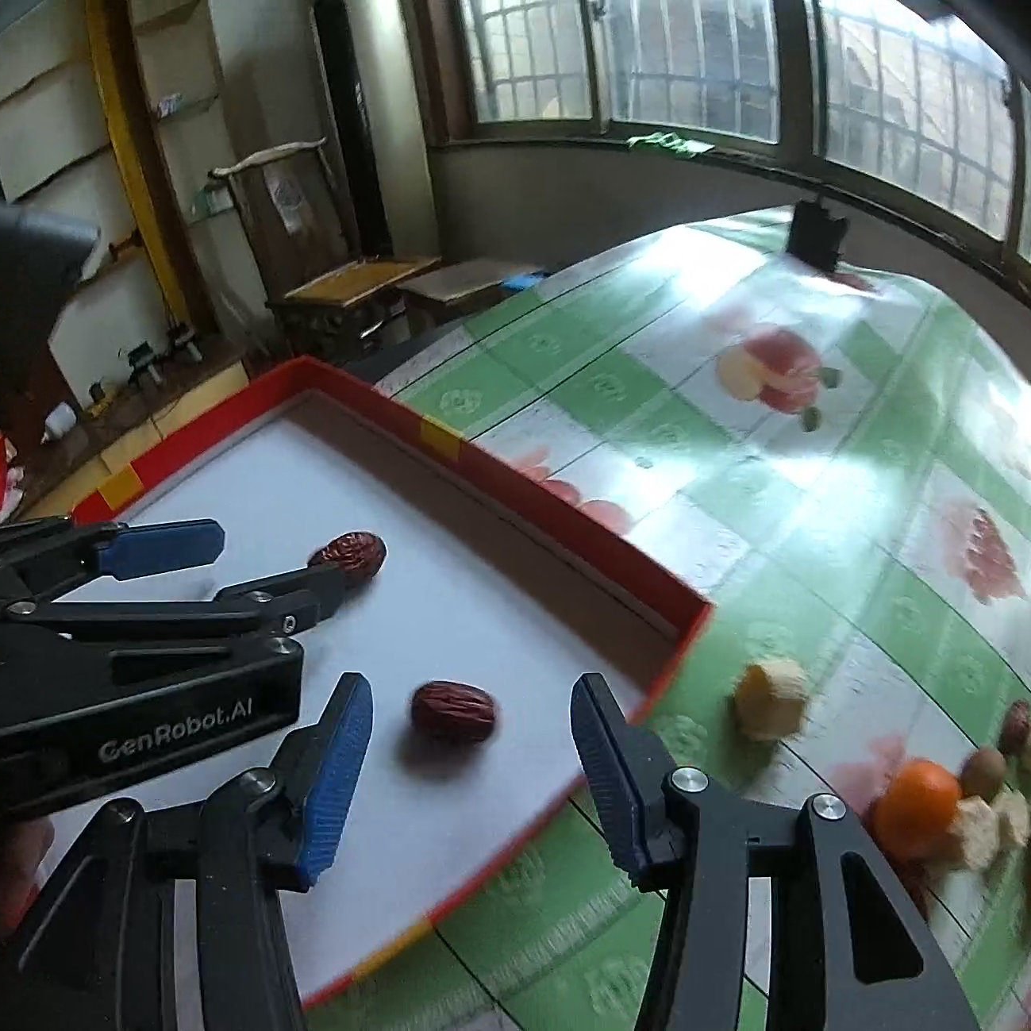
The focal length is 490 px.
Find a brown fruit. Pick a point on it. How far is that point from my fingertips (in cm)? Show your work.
Where the fingertips would meet: at (467, 698), depth ≈ 12.9 cm
Brown fruit: at (448, 710), depth ≈ 14.2 cm
Forward = object depth - fingertip depth = 14.2 - 12.9 = 1.3 cm
Right of the fingertips ≈ -0.5 cm
Down from the fingertips ≈ 0.7 cm
Total distance = sqrt(forward^2 + right^2 + down^2) = sqrt(1.3^2 + (-0.5)^2 + 0.7^2) = 1.6 cm
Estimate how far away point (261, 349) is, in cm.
170.9
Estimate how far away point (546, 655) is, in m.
0.168
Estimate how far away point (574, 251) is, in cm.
134.8
